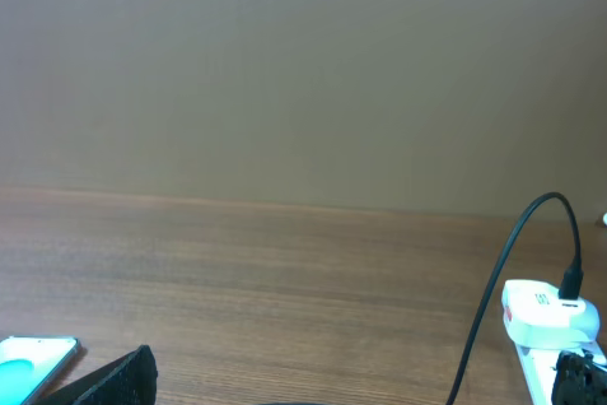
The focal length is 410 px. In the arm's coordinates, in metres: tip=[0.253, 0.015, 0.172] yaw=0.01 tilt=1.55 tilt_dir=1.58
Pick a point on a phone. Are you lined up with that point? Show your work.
Phone: at (1, 382)
Going straight down, the gripper lands: below the picture
Error right in the picture ≈ -0.263 m
Error up in the picture ≈ 0.157 m
Picture right, in the arm's axes = (cos(yaw), sin(yaw)) = (cos(0.01), sin(0.01)) = (1.000, 0.010)
Picture up, in the arm's axes = (-sin(yaw), cos(yaw)) = (-0.010, 1.000)
Move = error right * picture right + error up * picture up = -0.263 * (1.000, 0.010) + 0.157 * (-0.010, 1.000) = (-0.265, 0.154) m
New position = tip + move = (0.253, 0.015) + (-0.265, 0.154) = (-0.012, 0.169) m
Length of the move = sqrt((-0.265)^2 + 0.154^2) = 0.306 m
Lined up (within 0.02 m)? 0.306 >= 0.02, so no
